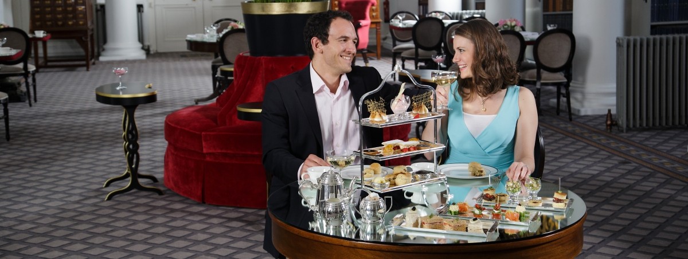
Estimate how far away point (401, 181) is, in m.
2.37
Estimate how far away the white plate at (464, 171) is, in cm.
266.4
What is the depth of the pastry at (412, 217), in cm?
211.1
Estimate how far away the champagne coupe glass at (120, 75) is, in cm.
604.3
